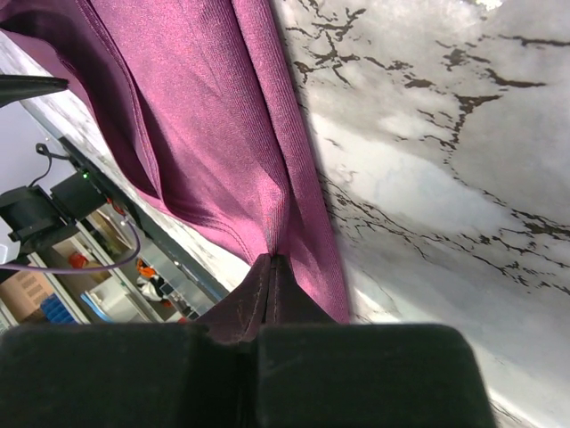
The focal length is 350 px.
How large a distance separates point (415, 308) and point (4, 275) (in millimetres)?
2747

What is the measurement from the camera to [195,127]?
151 mm

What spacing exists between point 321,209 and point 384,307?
53 mm

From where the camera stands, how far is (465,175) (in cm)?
7.5

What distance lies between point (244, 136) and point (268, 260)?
0.156 feet

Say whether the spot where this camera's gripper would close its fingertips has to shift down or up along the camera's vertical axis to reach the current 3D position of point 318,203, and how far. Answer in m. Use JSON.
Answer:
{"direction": "up", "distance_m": 0.024}

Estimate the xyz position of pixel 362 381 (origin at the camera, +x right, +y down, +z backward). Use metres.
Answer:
(0.007, 0.014, -0.030)

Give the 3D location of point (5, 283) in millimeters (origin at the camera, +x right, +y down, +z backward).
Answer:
(-1767, 427, -2166)

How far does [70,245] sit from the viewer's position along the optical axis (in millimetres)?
2428

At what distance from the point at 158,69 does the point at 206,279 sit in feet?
1.12

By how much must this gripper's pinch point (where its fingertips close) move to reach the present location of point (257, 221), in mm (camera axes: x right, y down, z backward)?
(-8, -17, -18)

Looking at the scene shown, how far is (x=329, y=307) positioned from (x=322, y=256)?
36 mm

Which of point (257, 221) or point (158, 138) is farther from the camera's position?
point (158, 138)

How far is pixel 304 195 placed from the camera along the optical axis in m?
0.12

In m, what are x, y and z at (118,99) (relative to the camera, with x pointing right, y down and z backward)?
(-0.095, -0.066, -0.196)

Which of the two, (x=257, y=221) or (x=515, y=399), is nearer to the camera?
(x=515, y=399)

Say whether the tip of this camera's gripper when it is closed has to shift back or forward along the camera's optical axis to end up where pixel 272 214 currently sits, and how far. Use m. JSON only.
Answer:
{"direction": "back", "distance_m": 0.019}

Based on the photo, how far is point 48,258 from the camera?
235.2cm

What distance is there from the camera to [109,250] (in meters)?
2.56

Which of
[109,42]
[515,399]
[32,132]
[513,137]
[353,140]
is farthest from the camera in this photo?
[32,132]

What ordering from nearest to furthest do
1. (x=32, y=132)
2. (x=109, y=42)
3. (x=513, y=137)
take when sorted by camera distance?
(x=513, y=137)
(x=109, y=42)
(x=32, y=132)

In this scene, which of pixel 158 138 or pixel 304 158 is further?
pixel 158 138

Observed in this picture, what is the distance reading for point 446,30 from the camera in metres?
0.06

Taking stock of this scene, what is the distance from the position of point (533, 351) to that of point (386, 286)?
0.05 metres

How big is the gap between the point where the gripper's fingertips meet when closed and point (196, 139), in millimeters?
65

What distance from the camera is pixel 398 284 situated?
0.407ft

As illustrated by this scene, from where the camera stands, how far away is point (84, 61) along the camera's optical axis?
0.19 m
